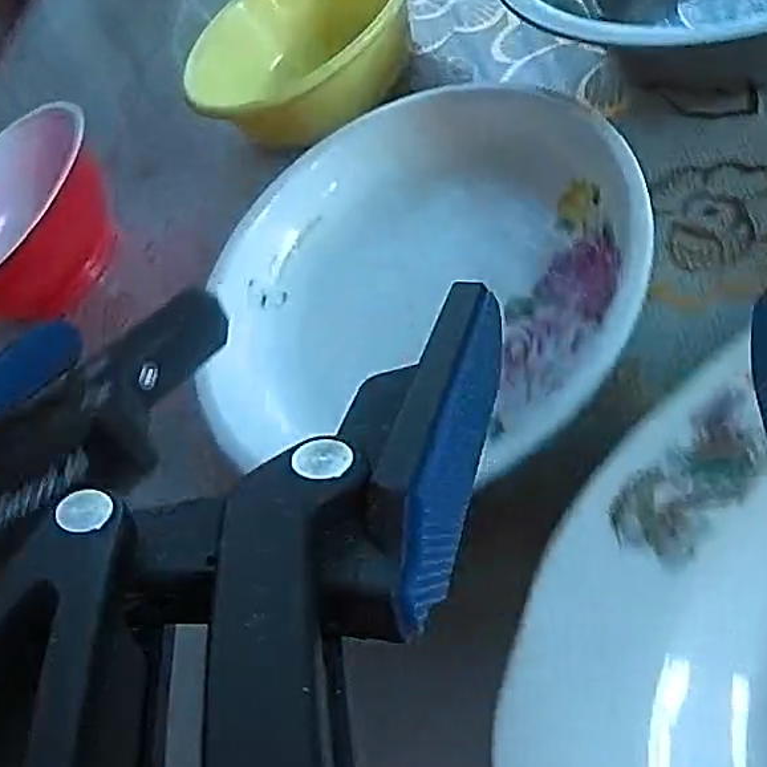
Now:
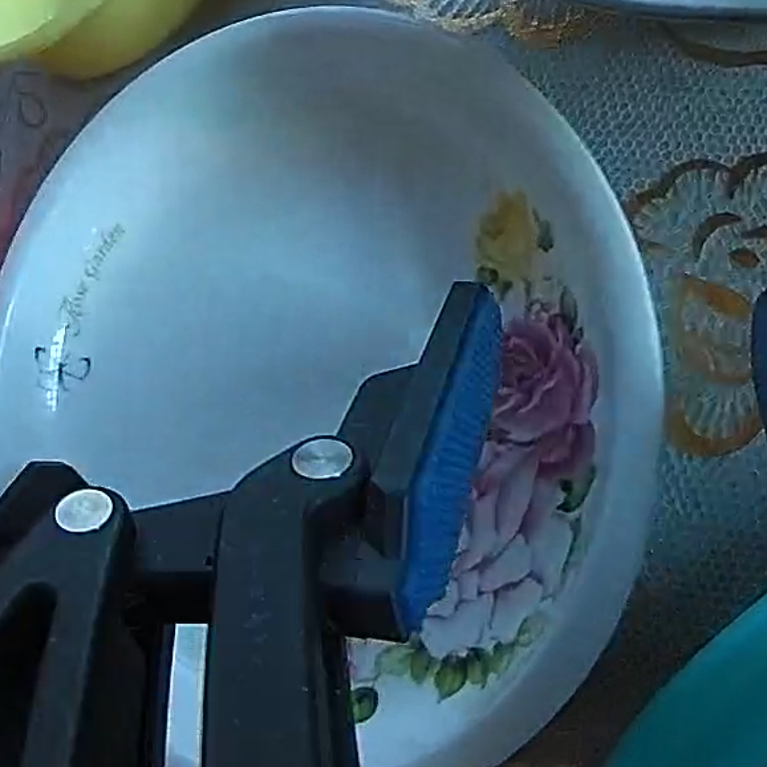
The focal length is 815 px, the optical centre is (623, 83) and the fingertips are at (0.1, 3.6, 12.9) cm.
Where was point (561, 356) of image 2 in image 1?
[601, 255]
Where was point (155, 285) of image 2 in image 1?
[338, 253]
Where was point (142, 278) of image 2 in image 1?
[332, 247]
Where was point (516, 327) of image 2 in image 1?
[578, 245]
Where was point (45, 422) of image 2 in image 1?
[251, 334]
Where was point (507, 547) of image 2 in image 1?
[562, 358]
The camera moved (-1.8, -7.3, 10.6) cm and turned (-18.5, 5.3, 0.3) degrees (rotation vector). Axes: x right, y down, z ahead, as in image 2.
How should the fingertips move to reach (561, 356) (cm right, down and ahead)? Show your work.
Same point in image 1: (601, 255)
Lens distortion: small
Corrected for the turn = (601, 255) rotated by (18.5, -5.3, -0.3) degrees = (526, -11)
Parallax in y = -11 - 356 = -367 px
Pixels from centre = -11 - 83 = -94 px
Depth = (focal length · move down - pixels from centre · move ahead) / parallax = (815 · (-7.3) - (-94) · 10.6) / (-367) = (-5949.5 - (-996.4)) / (-367) = -4953.1 / (-367) = 13.5 cm
Right of the camera ≈ -1.1 cm
Down from the camera ≈ 4.7 cm
Offset = (right, down, depth) - fingertips = (-1.1, 4.7, 13.5) - (0.1, 3.6, 12.9) = (-1.2, 1.1, 0.6) cm
If I closed now, would that point be between the fingertips? maybe
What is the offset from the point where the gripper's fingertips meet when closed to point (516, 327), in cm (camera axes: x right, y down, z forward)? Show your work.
Same point in image 1: (578, 245)
Lens distortion: small
Corrected for the turn = (578, 245) rotated by (18.5, -5.3, -0.3) degrees = (502, -20)
Parallax in y = -20 - 327 = -347 px
Pixels from centre = -20 - 83 = -103 px
Depth = (focal length · move down - pixels from centre · move ahead) / parallax = (815 · (-7.3) - (-103) · 10.6) / (-347) = (-5949.5 - (-1091.8)) / (-347) = -4857.7 / (-347) = 14.0 cm
Right of the camera = (x - centre x) · depth / focal length = (516 - 623) · 14.0 / 815 = -1.8 cm
Down from the camera = (y - centre y) · depth / focal length = (327 - 83) · 14.0 / 815 = 4.2 cm
Offset = (right, down, depth) - fingertips = (-1.8, 4.2, 14.0) - (0.1, 3.6, 12.9) = (-1.9, 0.6, 1.1) cm
If I closed now, would that point be between the fingertips? maybe
